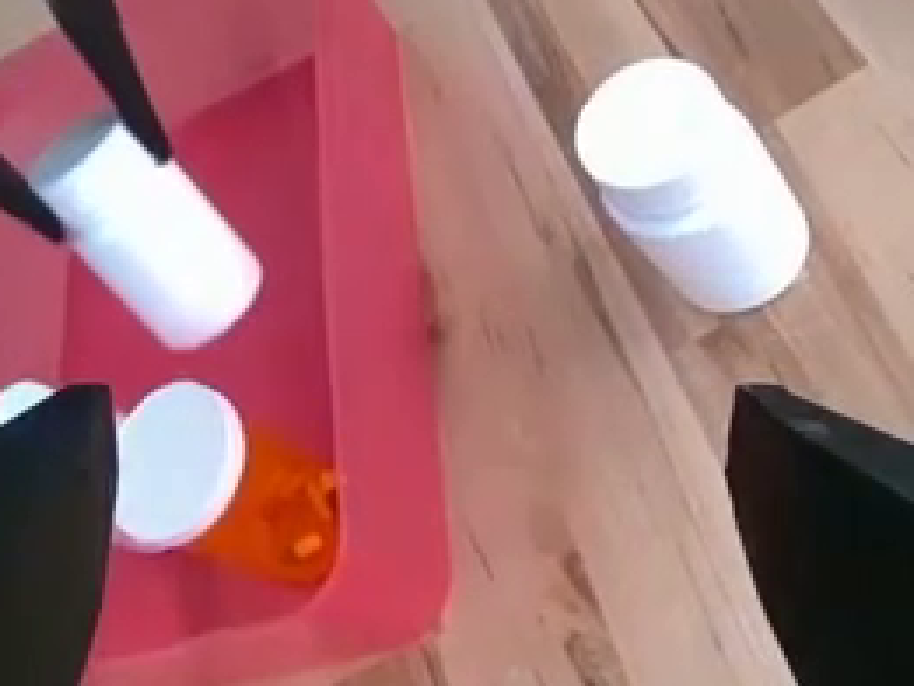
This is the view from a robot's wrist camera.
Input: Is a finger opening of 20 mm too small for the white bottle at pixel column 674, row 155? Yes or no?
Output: Yes.
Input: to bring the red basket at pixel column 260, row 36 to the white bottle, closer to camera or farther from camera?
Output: Closer.
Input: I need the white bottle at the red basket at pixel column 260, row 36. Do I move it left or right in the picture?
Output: Left.
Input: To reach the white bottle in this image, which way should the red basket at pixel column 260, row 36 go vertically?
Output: Down.
